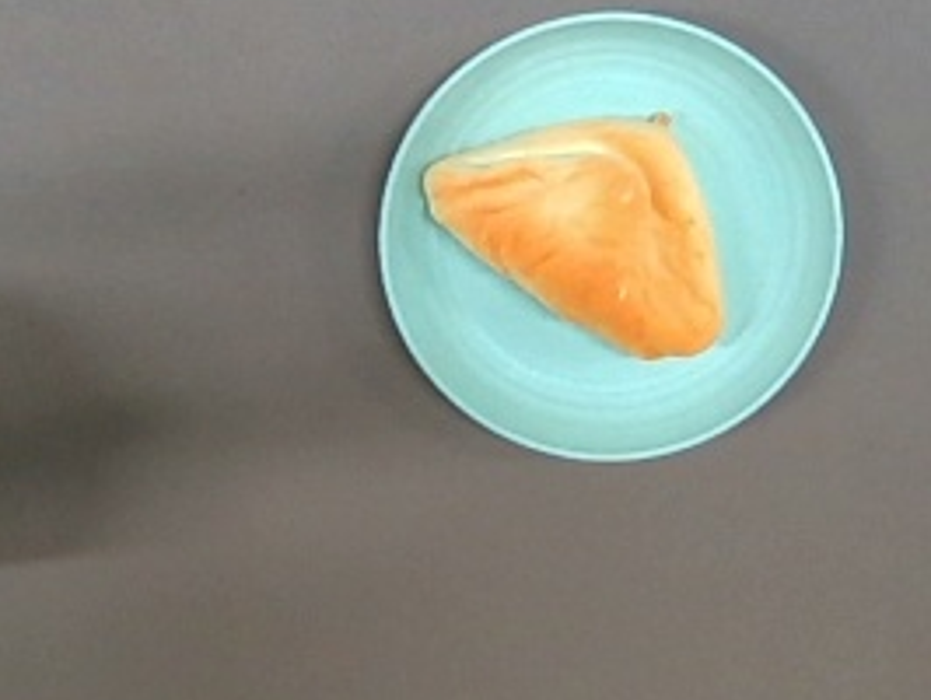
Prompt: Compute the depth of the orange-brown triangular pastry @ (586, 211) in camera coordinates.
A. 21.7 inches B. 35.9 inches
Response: A. 21.7 inches

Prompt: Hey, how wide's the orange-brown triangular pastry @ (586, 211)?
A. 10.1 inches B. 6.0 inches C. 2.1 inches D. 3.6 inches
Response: D. 3.6 inches

